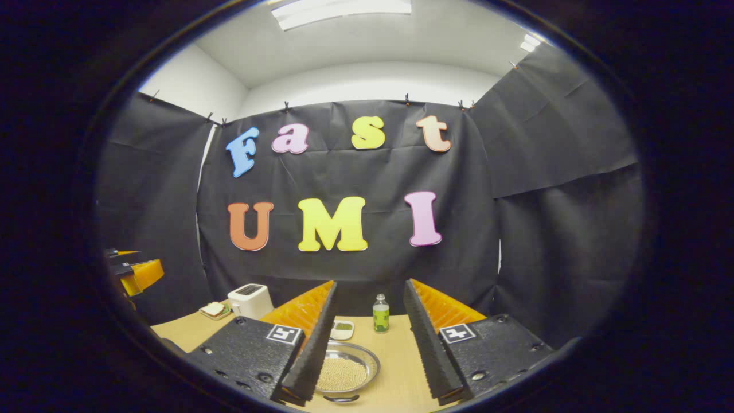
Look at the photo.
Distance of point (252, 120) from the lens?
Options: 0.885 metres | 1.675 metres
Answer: 0.885 metres
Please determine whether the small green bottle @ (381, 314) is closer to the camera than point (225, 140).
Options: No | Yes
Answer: Yes
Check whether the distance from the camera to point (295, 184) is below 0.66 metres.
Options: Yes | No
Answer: No
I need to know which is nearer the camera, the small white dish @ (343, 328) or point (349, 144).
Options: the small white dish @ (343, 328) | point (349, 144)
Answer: the small white dish @ (343, 328)
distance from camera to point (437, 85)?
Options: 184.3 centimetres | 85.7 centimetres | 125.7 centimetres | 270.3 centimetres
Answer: 125.7 centimetres
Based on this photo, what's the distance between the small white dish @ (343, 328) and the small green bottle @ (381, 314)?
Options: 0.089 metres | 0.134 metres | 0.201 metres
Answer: 0.201 metres
